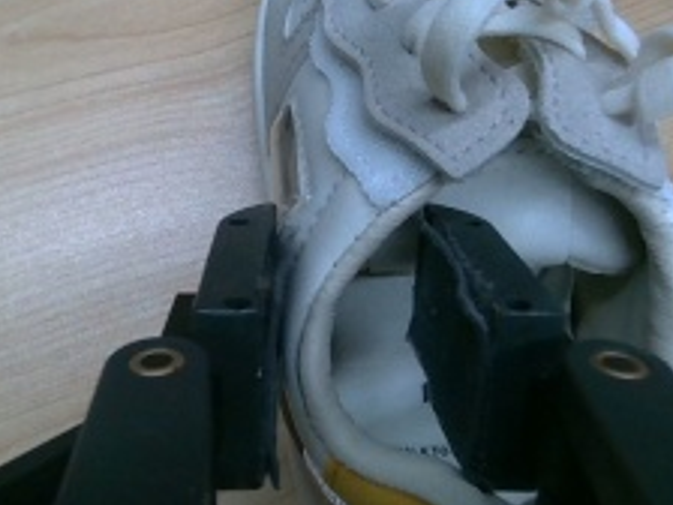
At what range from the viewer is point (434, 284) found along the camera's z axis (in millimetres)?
92

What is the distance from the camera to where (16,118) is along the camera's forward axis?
15.8 centimetres

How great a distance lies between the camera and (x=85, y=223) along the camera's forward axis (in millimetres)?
152

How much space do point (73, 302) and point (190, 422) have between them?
0.325ft

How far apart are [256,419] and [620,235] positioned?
0.05 metres

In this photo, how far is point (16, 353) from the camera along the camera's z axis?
144 millimetres

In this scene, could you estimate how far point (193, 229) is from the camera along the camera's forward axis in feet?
0.51

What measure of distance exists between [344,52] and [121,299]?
3.40 inches

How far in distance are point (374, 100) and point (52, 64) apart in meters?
0.12

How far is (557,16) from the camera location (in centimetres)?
8.2

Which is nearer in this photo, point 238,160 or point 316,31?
point 316,31

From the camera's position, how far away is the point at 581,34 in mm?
86

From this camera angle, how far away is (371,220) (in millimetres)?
82

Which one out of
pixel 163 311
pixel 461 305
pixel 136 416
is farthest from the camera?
pixel 163 311

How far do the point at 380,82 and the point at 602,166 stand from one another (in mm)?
30

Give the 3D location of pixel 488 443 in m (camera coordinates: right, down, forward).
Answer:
(0.017, 0.022, 0.078)

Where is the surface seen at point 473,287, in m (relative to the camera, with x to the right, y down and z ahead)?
(0.016, 0.004, 0.080)

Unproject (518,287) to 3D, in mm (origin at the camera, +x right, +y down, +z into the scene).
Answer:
(21, 4, 78)

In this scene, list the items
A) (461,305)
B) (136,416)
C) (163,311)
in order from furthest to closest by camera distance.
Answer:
(163,311)
(461,305)
(136,416)

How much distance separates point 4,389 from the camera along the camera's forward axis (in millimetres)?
142

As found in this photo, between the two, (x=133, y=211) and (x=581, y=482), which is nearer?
(x=581, y=482)

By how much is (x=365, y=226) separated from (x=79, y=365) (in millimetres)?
92

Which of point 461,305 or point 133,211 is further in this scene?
point 133,211
